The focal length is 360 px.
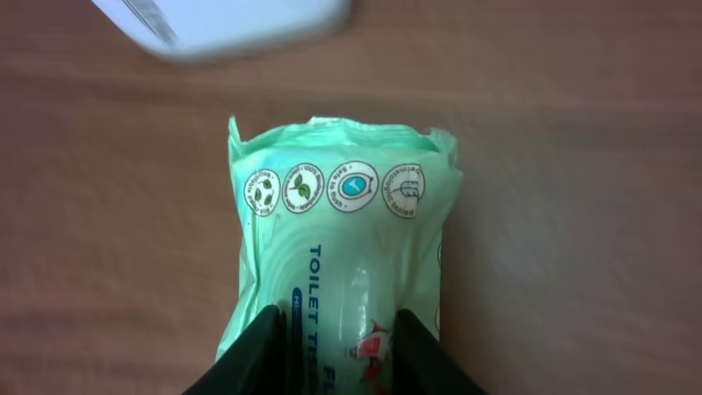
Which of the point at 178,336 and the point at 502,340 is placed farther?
the point at 178,336

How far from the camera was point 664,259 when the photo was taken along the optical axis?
99 millimetres

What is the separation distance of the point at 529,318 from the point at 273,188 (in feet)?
0.27

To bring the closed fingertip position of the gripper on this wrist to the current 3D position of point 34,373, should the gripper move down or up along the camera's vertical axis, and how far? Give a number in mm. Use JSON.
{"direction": "down", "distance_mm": 34}

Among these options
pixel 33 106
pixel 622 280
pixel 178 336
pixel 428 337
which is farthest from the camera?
pixel 33 106

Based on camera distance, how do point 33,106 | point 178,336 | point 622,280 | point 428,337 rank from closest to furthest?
point 428,337 → point 622,280 → point 178,336 → point 33,106

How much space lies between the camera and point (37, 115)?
0.16 metres

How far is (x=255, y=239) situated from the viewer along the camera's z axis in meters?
0.10

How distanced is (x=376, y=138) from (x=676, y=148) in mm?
88

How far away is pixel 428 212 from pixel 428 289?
2.0cm

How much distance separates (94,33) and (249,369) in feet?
0.59

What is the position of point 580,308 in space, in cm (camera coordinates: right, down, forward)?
(6.7, 3.2, 10.1)

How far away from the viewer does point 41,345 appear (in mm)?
139

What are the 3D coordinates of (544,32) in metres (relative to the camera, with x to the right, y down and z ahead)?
(0.066, -0.055, 0.118)

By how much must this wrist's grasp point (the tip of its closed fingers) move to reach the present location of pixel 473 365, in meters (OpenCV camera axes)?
(0.037, 0.015, 0.010)

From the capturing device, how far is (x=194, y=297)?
0.13m

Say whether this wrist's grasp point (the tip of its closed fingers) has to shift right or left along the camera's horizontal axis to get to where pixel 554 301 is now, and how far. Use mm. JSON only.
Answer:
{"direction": "right", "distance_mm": 60}

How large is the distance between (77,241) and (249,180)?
0.323 feet

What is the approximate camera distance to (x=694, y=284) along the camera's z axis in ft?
0.32

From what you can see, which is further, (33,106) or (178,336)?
(33,106)

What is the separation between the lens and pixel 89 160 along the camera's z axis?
151 mm

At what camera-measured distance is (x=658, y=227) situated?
10.0 centimetres

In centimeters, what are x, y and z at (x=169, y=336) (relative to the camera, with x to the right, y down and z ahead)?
(-6.5, 5.1, 12.8)

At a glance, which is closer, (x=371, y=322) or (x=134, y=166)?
(x=371, y=322)

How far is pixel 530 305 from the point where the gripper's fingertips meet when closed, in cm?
5.5

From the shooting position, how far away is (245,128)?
13.6cm

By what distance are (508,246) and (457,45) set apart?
7.0cm
